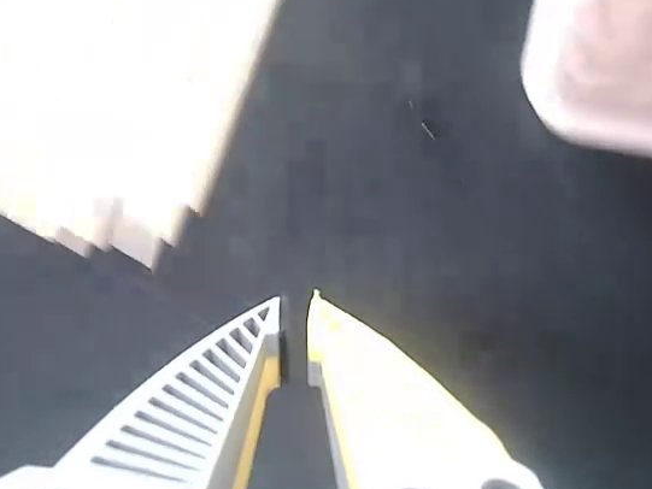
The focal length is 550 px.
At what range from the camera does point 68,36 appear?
24.1 centimetres

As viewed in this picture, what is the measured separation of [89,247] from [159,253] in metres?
0.03

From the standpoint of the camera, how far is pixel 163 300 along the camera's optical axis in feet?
0.67

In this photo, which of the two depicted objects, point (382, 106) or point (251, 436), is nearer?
point (251, 436)

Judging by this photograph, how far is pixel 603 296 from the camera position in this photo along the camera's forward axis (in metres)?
0.18

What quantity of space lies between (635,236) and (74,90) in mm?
224

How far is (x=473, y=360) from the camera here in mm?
180

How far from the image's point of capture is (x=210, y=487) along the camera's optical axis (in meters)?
0.08

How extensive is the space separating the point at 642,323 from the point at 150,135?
0.19 meters

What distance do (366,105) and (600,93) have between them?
8.1 cm

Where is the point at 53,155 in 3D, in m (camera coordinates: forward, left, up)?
(0.225, 0.113, 0.037)

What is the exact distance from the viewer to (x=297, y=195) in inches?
8.02

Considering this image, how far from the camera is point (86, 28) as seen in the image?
24.0 centimetres

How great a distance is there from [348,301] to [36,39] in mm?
186

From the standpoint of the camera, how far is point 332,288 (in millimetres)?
194

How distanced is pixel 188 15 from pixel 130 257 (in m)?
0.11

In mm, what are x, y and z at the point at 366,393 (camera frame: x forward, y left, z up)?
(95, -7, -26)

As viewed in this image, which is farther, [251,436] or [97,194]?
[97,194]

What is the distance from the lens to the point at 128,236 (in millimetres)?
211

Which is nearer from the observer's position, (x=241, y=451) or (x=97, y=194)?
(x=241, y=451)

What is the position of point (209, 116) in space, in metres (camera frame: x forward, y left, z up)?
(0.218, 0.047, 0.052)
